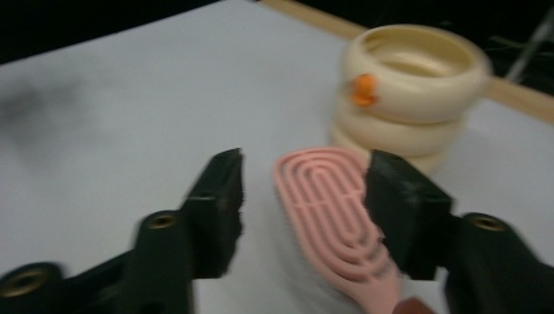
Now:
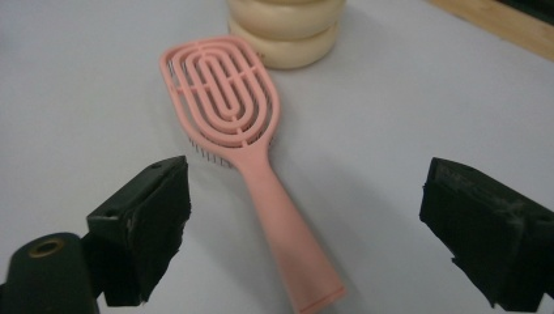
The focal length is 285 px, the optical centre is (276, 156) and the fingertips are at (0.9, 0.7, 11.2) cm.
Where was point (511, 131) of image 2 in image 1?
out of view
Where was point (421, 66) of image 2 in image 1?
[541, 184]
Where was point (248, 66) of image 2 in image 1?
[365, 183]
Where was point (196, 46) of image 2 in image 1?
[305, 156]
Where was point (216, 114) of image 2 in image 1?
[337, 238]
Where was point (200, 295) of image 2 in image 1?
out of view
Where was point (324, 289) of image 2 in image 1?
out of view
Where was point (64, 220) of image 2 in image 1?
out of view
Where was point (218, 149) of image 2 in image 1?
[342, 282]
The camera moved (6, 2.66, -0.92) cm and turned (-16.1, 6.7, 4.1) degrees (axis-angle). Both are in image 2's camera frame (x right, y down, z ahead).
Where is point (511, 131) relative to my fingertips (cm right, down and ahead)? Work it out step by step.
Same point in image 1: out of view, so can't triangulate
Depth by eye ≈ 23.7 cm
Right of the camera ≈ 19.8 cm
Down from the camera ≈ -2.1 cm
Offset = (right, down, depth) - fingertips = (19.8, -2.1, 23.7) - (0.9, 0.7, 11.2) = (18.9, -2.8, 12.5) cm
Would closing now pinch that exact spot? no
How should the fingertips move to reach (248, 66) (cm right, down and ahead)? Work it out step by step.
Same point in image 1: (365, 183)
Lens distortion: small
With the camera's turn undone = (365, 183) rotated by (16.1, -6.7, -4.1) degrees = (329, 97)
Disparity in x = 329 - 248 = 81 px
Pixels from centre = 329 - 276 = 53 px
Depth = (focal length · move right - pixels from centre · move ahead) / disparity = (285 · 6 - 53 · (-0.92)) / 81 = (1710 - (-48.76)) / 81 = 1758.76 / 81 = 21.7 cm
Right of the camera = (x - centre x) · depth / focal length = (248 - 276) · 21.7 / 285 = -2.1 cm
Down from the camera = (y - centre y) · depth / focal length = (66 - 156) · 21.7 / 285 = -6.9 cm
Offset = (right, down, depth) - fingertips = (-2.1, -6.9, 21.7) - (0.9, 0.7, 11.2) = (-3.0, -7.6, 10.5) cm
Would closing now pinch that exact spot? no
